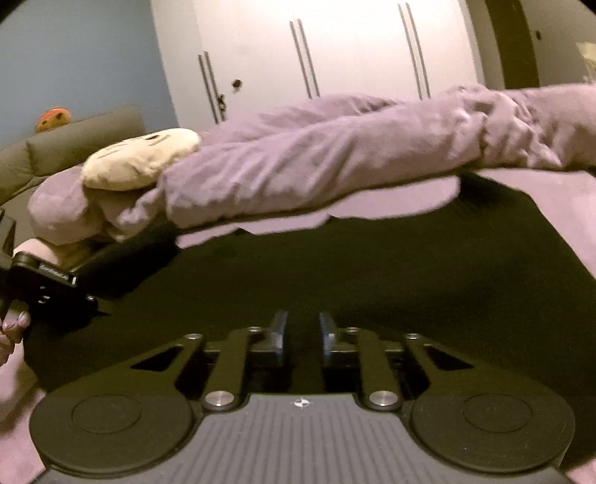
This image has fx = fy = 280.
the rolled pink duvet located at (335, 160) depth = 44.0 centimetres
depth to the cream plush toy located at (145, 156) = 49.1 centimetres
the spot at (127, 185) z-depth = 48.9 centimetres
nearer of the grey headboard located at (82, 138) and the spot at (188, 169) = the spot at (188, 169)
the spot at (377, 83) depth value = 164.2 centimetres
